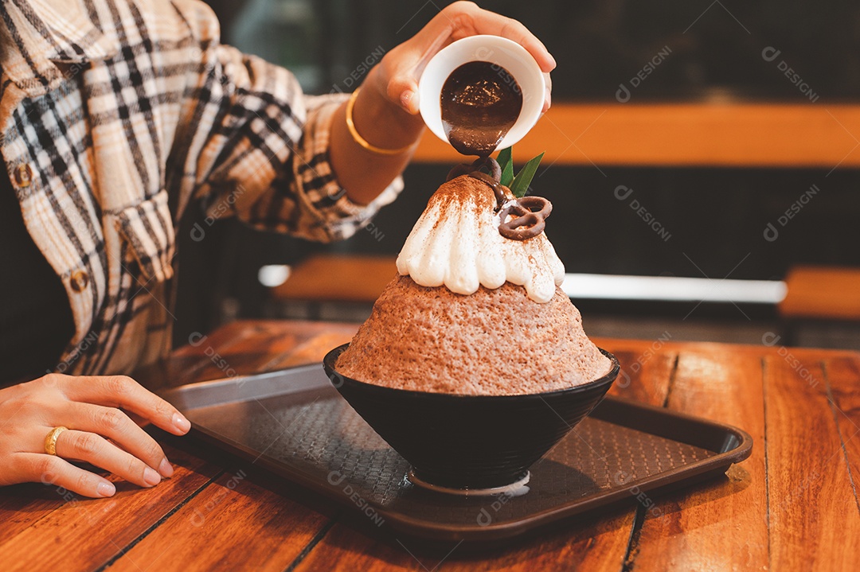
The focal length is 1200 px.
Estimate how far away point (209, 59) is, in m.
0.969
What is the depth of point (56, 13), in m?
0.874
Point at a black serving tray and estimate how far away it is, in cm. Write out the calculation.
Location: (385, 488)
Endpoints: (192, 433), (742, 459)
Size in pixels = √((742 - 192)² + (459 - 433)²) = 551 px
Actual size ≈ 33.1 cm
Depth = focal length × actual size / size in pixels = 1200 × 33.1 / 551 = 72.1 cm
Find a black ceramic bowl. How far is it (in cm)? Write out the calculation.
Location: (470, 426)
Endpoints: (353, 408), (588, 413)
Size in pixels = √((588 - 353)² + (413 - 408)²) = 235 px
Actual size ≈ 12.6 cm
Depth = focal length × actual size / size in pixels = 1200 × 12.6 / 235 = 64.3 cm
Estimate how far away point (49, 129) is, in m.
0.871
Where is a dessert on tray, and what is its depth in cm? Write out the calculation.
Location: (475, 300)
Endpoints: (427, 390), (533, 196)
Size in pixels = √((533 - 427)² + (390 - 196)²) = 221 px
Actual size ≈ 12.2 cm
Depth = focal length × actual size / size in pixels = 1200 × 12.2 / 221 = 66.2 cm
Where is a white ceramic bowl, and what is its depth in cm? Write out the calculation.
Location: (492, 56)
Endpoints: (420, 77), (545, 83)
Size in pixels = √((545 - 420)² + (83 - 77)²) = 125 px
Actual size ≈ 7.1 cm
Depth = focal length × actual size / size in pixels = 1200 × 7.1 / 125 = 68.2 cm
